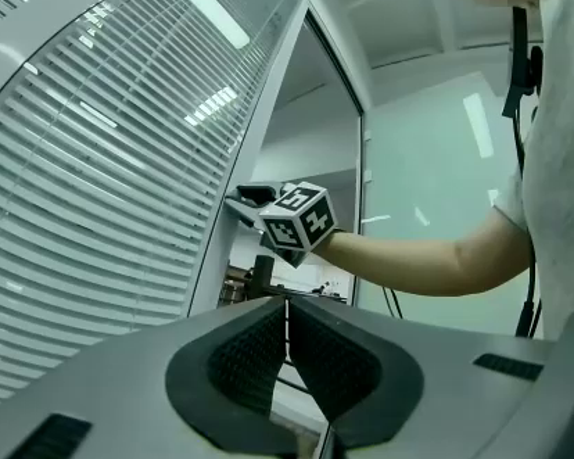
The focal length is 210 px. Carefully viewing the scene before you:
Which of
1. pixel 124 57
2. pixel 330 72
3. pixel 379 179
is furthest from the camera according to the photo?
pixel 330 72

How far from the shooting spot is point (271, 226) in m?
0.290

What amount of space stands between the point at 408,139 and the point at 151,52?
1374 millimetres

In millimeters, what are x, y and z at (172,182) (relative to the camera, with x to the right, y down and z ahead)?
(-192, -75, 317)

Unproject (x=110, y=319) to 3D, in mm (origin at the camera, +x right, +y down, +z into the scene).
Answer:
(-247, 137, 239)

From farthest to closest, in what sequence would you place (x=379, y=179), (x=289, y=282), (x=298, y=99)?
1. (x=289, y=282)
2. (x=298, y=99)
3. (x=379, y=179)

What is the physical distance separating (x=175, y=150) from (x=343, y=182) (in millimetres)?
2244

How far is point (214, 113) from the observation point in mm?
371

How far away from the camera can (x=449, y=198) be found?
915mm

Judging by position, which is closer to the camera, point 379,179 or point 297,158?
point 379,179

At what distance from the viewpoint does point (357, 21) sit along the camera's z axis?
1656 millimetres

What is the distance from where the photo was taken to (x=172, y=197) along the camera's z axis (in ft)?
1.041

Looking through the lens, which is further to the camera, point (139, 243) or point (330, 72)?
point (330, 72)

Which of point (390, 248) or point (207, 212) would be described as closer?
point (390, 248)

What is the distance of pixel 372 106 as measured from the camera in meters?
1.568

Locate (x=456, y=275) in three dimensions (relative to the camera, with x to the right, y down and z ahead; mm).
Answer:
(226, 69, 239)

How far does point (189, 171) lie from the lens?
339 mm

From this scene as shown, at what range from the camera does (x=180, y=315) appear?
1.050 feet

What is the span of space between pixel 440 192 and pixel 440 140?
341mm

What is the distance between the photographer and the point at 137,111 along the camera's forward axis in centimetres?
25.8

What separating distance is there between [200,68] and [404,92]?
8.133 ft

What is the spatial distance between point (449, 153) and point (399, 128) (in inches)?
15.15

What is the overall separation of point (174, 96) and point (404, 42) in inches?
120.53
